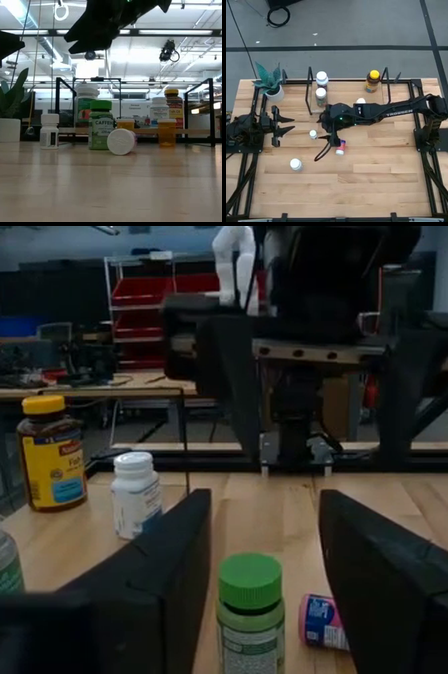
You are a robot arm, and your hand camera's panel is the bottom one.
(1) What move do the gripper fingers need, in their own frame, to reach the green bottle at x=247, y=607? I need it in millimetres.
Solution: Left by 1 mm, down by 143 mm and forward by 128 mm
